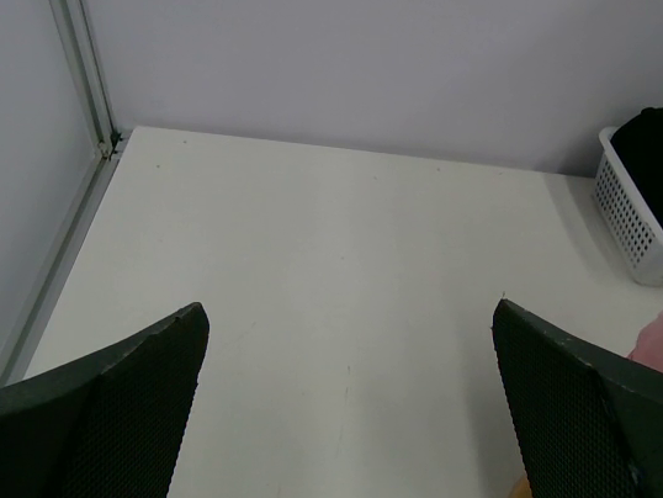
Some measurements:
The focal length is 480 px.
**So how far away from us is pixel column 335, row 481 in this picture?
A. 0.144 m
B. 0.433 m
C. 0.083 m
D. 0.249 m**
B.

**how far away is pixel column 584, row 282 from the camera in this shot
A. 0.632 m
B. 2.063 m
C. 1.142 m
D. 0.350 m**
A.

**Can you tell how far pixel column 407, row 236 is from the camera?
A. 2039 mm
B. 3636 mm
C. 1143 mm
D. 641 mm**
D.

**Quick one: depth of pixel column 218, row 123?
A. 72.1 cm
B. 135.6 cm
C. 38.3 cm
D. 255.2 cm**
A.

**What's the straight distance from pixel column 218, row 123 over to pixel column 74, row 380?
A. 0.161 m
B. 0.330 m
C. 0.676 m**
C.

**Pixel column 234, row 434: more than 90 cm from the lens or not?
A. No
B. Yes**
A.

